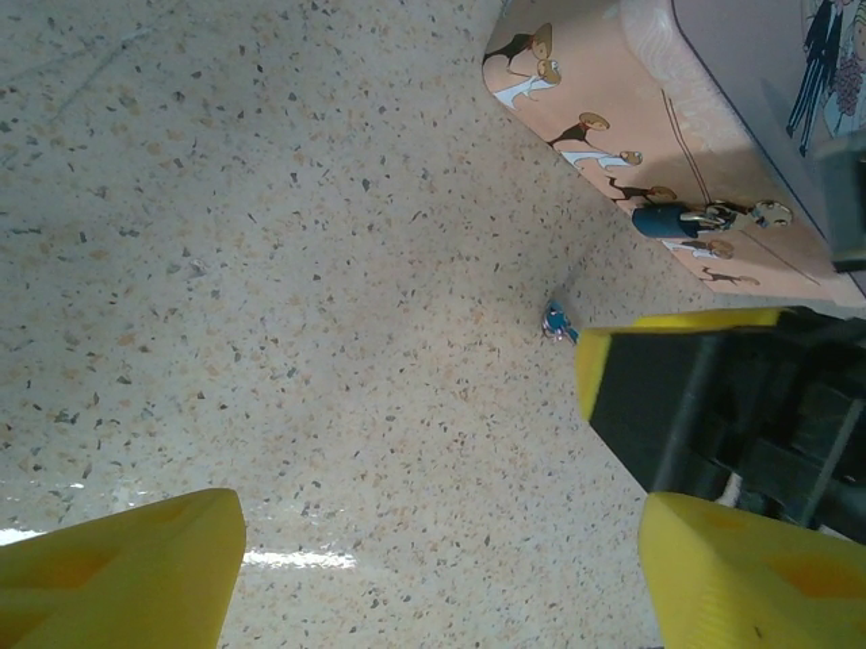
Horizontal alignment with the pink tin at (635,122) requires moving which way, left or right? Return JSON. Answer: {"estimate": "right"}
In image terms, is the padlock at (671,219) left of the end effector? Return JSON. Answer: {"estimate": false}
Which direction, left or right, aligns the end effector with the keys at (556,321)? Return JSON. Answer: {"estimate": "right"}
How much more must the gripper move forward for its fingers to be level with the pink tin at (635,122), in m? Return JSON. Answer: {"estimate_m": 0.153}
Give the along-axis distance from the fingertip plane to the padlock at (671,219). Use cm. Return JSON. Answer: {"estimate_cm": 18.3}
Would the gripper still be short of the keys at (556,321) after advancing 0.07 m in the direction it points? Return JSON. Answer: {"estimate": true}
